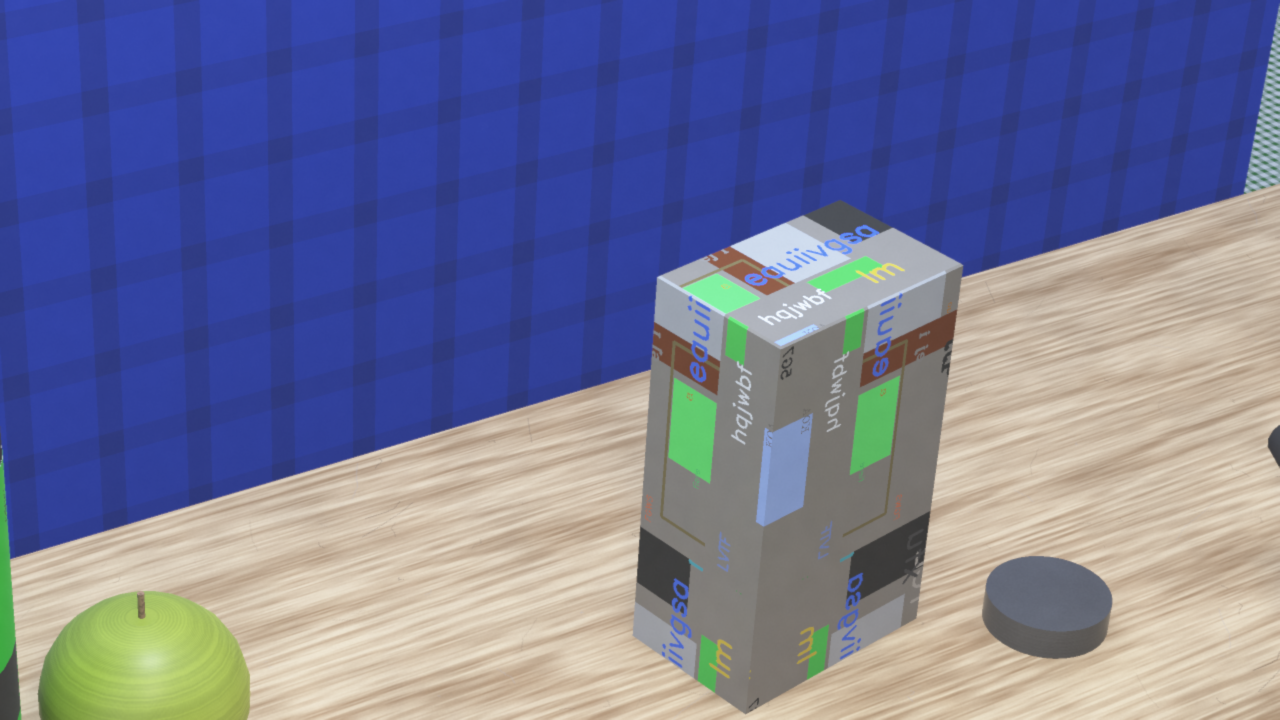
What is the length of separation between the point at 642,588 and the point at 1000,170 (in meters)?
0.71

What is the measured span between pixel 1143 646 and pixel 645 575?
20.2 centimetres

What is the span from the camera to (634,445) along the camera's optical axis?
4.065ft

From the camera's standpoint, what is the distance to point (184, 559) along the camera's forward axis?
1.15 meters

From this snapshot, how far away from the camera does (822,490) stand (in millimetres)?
1057

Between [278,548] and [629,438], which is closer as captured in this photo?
[278,548]

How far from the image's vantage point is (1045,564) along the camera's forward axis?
3.796ft

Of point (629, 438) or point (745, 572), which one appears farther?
point (629, 438)

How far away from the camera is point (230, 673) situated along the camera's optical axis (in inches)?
39.67

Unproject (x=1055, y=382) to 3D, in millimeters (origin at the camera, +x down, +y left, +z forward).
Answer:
(10, -188, 1302)

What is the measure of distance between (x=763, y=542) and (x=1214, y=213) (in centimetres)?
49.3

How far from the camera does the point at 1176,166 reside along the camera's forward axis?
72.50 inches

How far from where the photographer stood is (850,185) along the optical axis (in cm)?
168.5

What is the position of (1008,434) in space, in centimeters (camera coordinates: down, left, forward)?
(3.3, -16.2, 126.3)

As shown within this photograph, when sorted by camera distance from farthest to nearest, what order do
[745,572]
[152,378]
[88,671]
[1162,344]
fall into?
[152,378] > [1162,344] > [745,572] > [88,671]

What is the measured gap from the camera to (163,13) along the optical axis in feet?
4.50

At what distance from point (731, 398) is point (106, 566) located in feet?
0.91

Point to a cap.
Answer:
(1047, 607)
